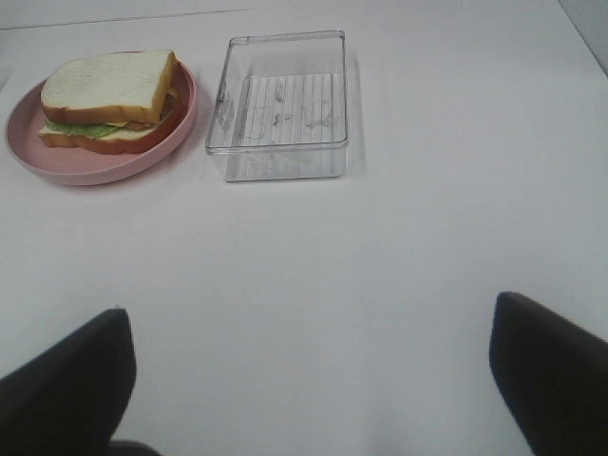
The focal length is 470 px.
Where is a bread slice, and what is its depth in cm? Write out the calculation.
Pixel: (110, 87)
Edge pixels: (41, 89), (169, 86)
Size in pixels = √((169 - 41)² + (89 - 86)²) = 128 px
Actual size ≈ 13.7 cm
Distance from the camera = focal length × actual size / size in pixels = 470 × 13.7 / 128 = 50.3 cm
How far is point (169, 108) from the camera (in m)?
0.512
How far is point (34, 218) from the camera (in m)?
0.460
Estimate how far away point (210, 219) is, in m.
0.439
